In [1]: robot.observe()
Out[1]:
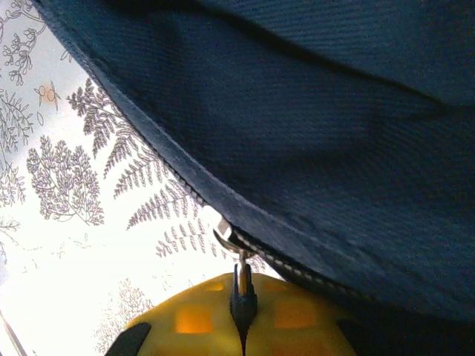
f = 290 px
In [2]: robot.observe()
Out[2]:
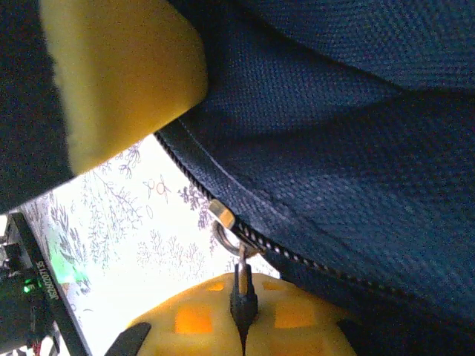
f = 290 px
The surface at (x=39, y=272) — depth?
26 cm
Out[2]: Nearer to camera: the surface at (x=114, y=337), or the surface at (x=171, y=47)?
The surface at (x=171, y=47)
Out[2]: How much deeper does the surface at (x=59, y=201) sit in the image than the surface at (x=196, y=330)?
19 cm
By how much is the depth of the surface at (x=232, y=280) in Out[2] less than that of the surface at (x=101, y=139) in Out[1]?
7 cm
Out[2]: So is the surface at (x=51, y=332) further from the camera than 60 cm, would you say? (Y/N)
N
